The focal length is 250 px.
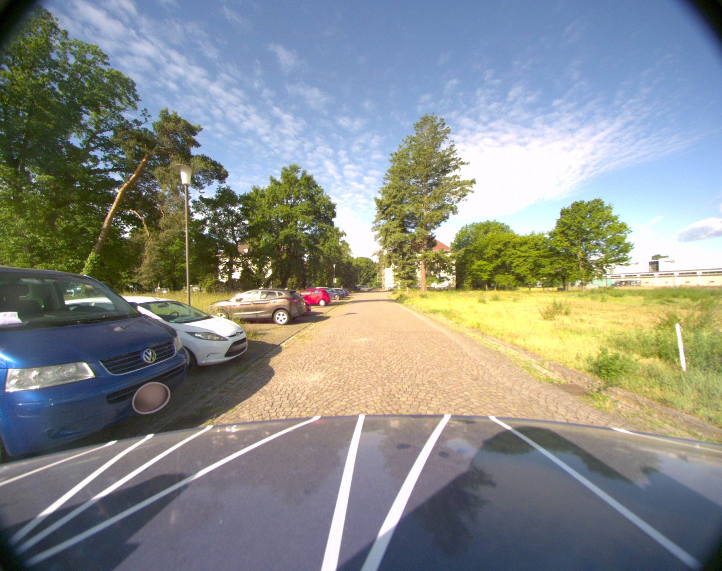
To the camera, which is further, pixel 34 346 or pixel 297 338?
pixel 297 338

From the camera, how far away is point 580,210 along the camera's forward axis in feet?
98.2

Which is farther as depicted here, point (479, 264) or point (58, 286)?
point (479, 264)

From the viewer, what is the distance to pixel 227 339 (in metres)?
5.29

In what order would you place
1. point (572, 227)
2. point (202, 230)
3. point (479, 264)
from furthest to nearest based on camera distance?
point (479, 264)
point (202, 230)
point (572, 227)

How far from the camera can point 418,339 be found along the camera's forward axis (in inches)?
319

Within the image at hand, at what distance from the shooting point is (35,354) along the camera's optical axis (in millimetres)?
2352

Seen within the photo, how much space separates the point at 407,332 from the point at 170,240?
3001 cm

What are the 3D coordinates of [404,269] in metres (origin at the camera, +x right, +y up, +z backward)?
(7.09, 3.26, -43.11)

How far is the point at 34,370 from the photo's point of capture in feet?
7.23

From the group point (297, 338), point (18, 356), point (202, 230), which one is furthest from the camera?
point (202, 230)

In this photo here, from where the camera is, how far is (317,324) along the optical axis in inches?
477

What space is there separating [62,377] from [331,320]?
35.8ft

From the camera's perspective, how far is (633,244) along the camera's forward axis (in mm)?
26539

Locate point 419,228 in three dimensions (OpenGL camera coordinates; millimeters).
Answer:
(9046, 9484, -40296)

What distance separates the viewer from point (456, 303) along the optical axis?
2100 cm

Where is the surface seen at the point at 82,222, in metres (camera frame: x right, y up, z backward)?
(-26.74, 6.33, -24.23)

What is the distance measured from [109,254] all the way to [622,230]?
5423 centimetres

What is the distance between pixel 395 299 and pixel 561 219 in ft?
79.3

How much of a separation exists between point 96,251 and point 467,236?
67.3 metres

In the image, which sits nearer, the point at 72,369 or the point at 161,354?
the point at 72,369

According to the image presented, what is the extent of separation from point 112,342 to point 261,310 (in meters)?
8.01

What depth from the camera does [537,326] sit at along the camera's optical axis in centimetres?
962
